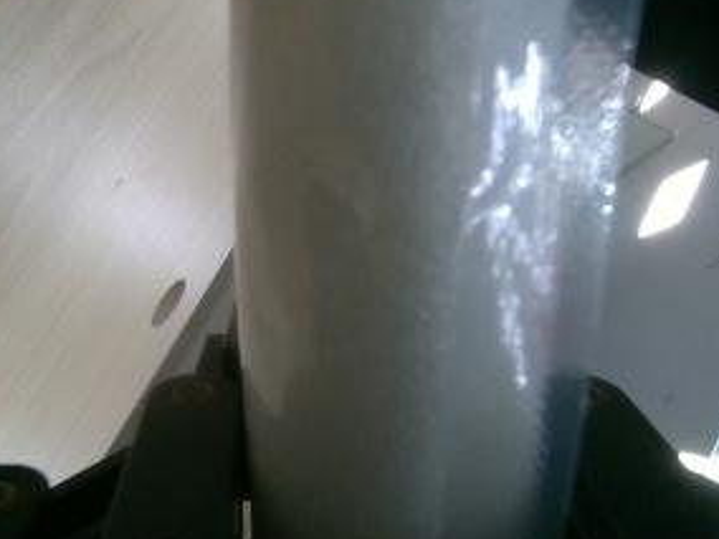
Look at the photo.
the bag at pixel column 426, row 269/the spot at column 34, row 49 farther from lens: The spot at column 34, row 49.
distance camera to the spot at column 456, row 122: 56 mm.
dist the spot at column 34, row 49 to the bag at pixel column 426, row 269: 207 mm.
